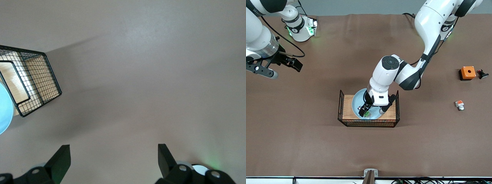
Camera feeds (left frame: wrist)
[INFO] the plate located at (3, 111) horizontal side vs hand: left
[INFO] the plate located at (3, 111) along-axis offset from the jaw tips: 224 mm
